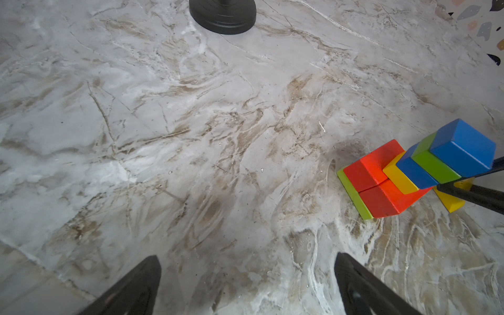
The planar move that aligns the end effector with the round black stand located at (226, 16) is 3.2 centimetres to the left and 16.0 centimetres up.
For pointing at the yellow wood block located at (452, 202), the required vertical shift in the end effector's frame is down.
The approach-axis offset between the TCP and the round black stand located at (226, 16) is 29.5 centimetres.
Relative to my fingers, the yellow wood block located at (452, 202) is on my right.
